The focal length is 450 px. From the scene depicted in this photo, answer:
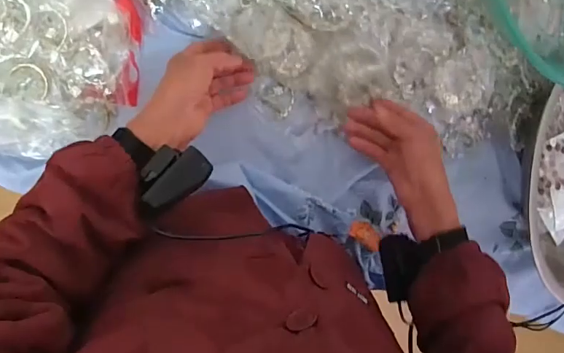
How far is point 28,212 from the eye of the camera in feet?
1.031

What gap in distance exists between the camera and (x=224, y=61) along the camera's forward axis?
1.456 feet

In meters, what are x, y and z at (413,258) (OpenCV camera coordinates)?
(0.137, 0.077, 0.432)

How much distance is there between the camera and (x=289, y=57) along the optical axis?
48.8 cm

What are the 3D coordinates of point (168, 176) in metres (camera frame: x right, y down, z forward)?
(-0.091, 0.000, 0.352)

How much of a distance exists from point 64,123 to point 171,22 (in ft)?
0.588

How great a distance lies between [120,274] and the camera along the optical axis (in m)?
0.356

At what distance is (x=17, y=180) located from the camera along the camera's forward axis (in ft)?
1.626

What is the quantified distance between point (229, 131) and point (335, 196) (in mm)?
148

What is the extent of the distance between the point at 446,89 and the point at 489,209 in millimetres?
186

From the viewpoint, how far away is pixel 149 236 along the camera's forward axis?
0.364 meters

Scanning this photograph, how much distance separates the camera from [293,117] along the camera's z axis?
0.535 metres

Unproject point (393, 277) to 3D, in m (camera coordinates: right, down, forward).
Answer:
(0.121, 0.099, 0.448)

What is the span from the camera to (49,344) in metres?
0.250

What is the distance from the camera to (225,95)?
0.481 metres
